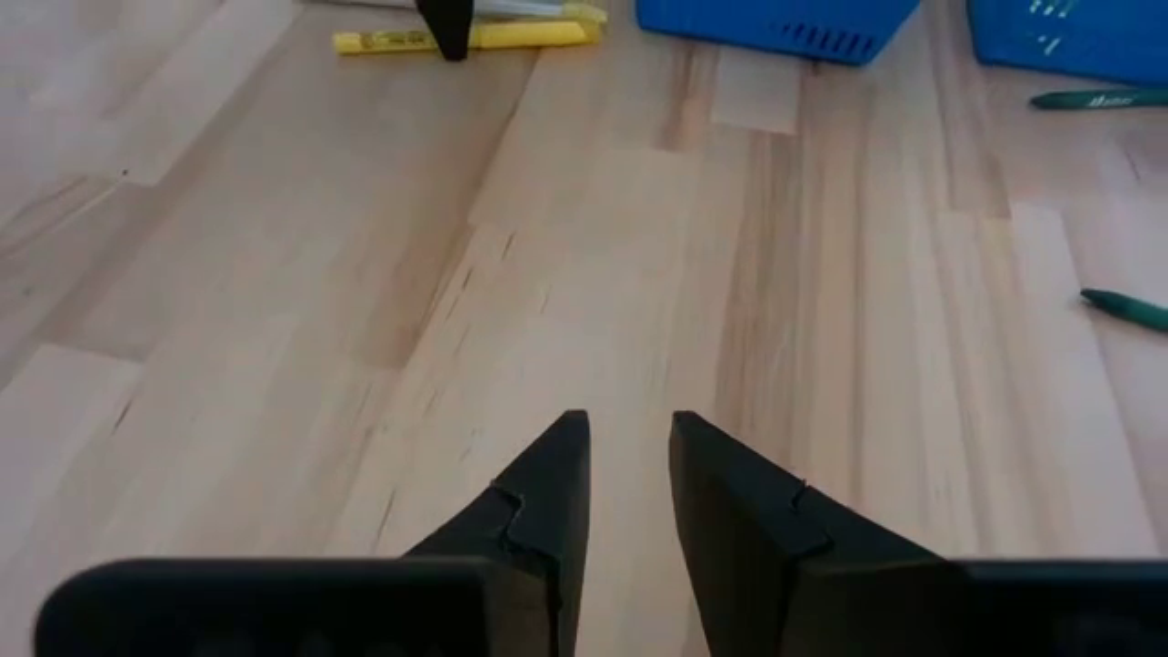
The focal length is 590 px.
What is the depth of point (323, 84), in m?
0.294
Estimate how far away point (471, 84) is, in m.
0.297
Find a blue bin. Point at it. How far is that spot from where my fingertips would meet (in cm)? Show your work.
Where the fingertips would meet: at (636, 432), depth ≈ 10.9 cm
Blue bin: at (836, 30), depth ≈ 29.2 cm
Forward = object depth − fingertip depth = 29.2 − 10.9 = 18.3 cm
Right of the fingertips ≈ 11.7 cm
Down from the fingertips ≈ -16.8 cm
Distance = √(forward² + right² + down²) = √(18.3² + 11.7² + (-16.8)²) = 27.5 cm
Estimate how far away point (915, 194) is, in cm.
26.5
